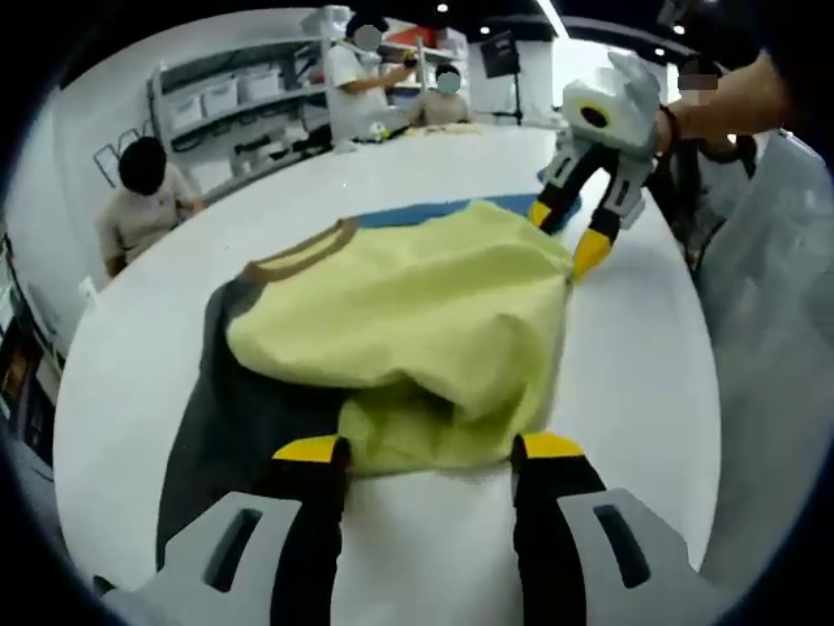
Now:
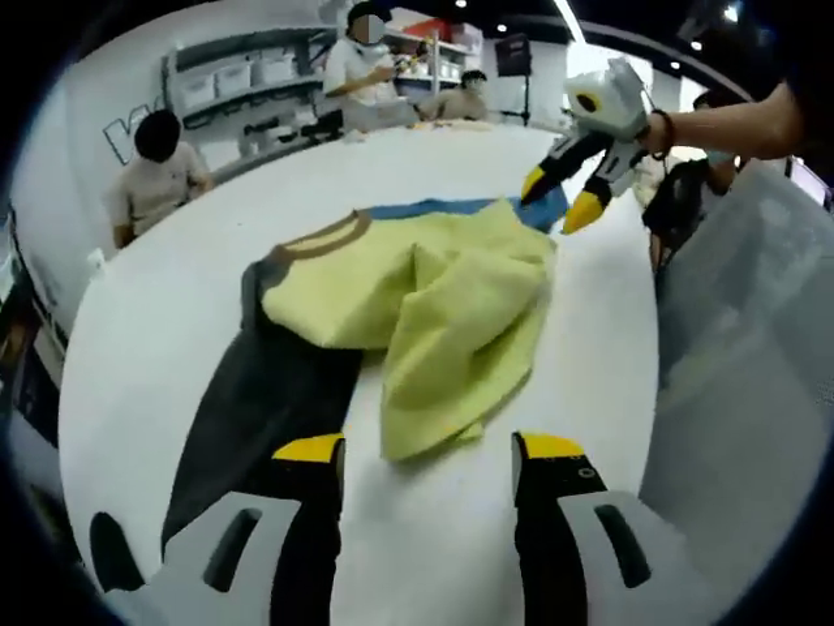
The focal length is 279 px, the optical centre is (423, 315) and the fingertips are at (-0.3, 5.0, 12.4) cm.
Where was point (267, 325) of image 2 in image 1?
[231, 362]
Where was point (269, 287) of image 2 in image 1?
[237, 315]
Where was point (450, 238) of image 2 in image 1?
[443, 242]
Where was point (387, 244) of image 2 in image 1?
[373, 253]
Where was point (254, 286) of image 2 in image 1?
[219, 315]
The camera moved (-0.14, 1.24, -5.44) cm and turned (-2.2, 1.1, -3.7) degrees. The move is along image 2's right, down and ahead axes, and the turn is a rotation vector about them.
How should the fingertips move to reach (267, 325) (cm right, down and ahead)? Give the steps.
Same point in image 1: (231, 362)
Lens distortion: too large to triangulate
Depth by eye ≈ 21.1 cm
Right of the camera ≈ -13.3 cm
Down from the camera ≈ 0.9 cm
Offset = (right, down, depth) - fingertips = (-13.3, 0.9, 21.1) - (-0.3, 5.0, 12.4) = (-13.0, -4.1, 8.7) cm
Between the fingers? no
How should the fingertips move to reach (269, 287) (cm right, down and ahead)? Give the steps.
Same point in image 1: (237, 315)
Lens distortion: too large to triangulate
Depth by eye ≈ 24.0 cm
Right of the camera ≈ -15.0 cm
Down from the camera ≈ -2.7 cm
Offset = (right, down, depth) - fingertips = (-15.0, -2.7, 24.0) - (-0.3, 5.0, 12.4) = (-14.7, -7.7, 11.6) cm
Between the fingers? no
